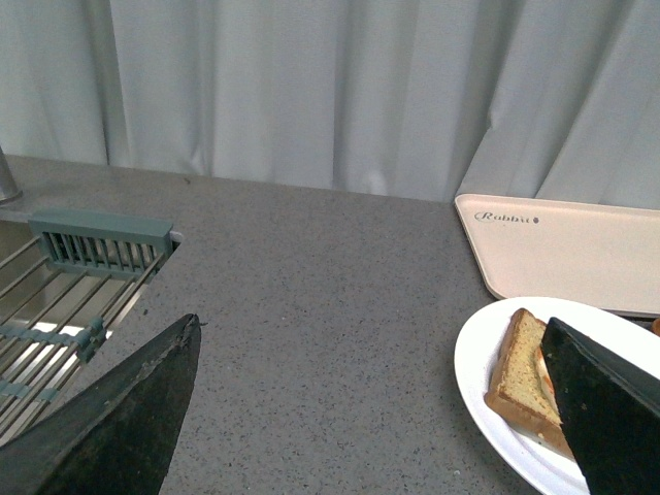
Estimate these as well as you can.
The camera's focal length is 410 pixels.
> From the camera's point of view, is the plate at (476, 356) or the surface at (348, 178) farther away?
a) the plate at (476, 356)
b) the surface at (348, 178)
b)
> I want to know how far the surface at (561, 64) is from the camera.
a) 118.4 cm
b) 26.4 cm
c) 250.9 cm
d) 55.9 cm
d)
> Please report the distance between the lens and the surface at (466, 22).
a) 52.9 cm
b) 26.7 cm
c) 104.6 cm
a)
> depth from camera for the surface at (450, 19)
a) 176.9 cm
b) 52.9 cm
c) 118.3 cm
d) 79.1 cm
b)
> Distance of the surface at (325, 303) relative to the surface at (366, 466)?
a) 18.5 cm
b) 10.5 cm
a)
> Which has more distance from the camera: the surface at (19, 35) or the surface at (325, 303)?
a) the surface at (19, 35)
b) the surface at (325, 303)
a)
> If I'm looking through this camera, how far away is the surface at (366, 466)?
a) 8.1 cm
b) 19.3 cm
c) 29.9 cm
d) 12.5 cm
c)
